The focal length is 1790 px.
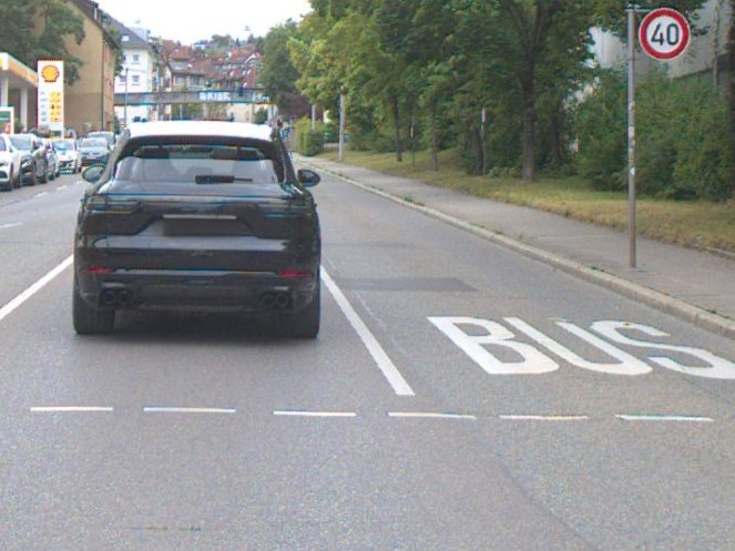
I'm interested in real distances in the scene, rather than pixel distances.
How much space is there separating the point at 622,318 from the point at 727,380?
14.5ft

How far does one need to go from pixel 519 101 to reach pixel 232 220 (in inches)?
1338

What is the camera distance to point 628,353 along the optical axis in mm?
14096

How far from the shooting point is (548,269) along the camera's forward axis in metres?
23.0

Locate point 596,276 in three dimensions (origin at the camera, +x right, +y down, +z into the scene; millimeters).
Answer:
(2684, 0, 21181)

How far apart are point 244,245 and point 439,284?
7.06m

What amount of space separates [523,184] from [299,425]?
118 ft

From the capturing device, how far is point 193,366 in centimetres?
1284

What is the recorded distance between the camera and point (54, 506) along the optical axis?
7713 mm

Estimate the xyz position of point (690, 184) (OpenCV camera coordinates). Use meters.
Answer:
(6.09, -1.65, 34.13)

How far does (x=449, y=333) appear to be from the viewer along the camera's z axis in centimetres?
1532

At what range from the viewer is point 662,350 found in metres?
14.5

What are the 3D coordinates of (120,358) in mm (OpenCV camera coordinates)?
(-1786, 573, 12901)

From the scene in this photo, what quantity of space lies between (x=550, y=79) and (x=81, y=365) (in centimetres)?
3894

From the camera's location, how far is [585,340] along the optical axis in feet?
48.8

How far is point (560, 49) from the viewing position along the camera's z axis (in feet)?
175

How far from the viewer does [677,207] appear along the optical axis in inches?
1247
